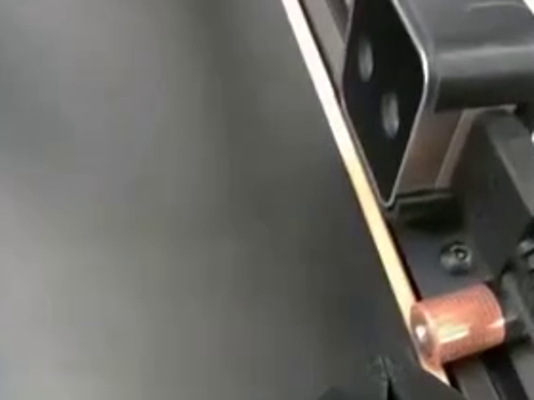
<question>Do you know how wide the copper-coloured cylinder near (458, 326) is? Answer in mm.</question>
<answer>About 14 millimetres</answer>
<question>Give me the longest visible dimension of the copper-coloured cylinder near (458, 326). Answer in mm.</question>
<answer>About 20 millimetres</answer>
